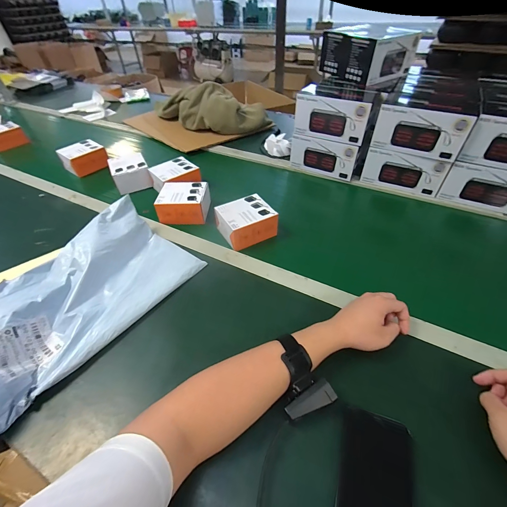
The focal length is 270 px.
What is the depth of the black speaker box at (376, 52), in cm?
80.0
